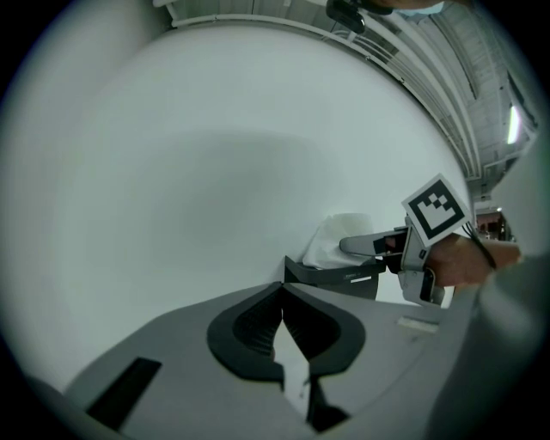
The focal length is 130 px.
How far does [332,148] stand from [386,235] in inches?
9.83

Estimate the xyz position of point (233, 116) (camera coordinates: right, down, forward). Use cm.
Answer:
(-10.0, -24.3, 25.0)

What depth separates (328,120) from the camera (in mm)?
301

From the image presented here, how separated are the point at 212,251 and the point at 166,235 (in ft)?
0.334

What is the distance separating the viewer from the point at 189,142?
22.8 cm

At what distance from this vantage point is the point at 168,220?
213 millimetres

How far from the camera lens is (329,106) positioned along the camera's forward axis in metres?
0.310

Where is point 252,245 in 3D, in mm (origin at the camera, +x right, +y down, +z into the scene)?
(-46, 50, 247)

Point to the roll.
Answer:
(337, 241)

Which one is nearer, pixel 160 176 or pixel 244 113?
pixel 160 176

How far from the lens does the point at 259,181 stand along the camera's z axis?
25.4cm

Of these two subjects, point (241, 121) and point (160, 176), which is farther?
point (241, 121)

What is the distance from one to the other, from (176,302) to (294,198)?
339mm

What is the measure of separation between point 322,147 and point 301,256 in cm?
26.5

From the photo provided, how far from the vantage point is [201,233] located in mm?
229

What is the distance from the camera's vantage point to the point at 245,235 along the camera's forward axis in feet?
0.803

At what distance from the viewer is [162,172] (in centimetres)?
21.3
